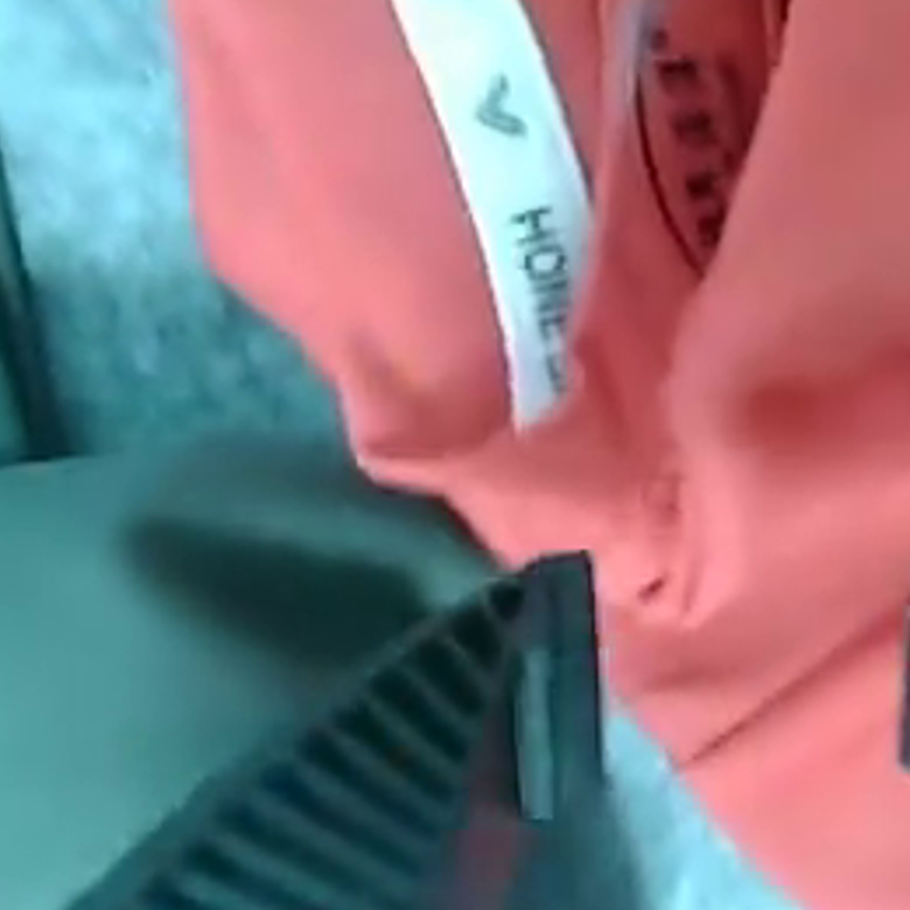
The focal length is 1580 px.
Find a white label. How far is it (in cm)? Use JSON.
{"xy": [432, 15], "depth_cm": 13.3}
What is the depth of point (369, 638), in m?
0.150
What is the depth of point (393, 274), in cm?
14.2
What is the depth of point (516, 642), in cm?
11.8
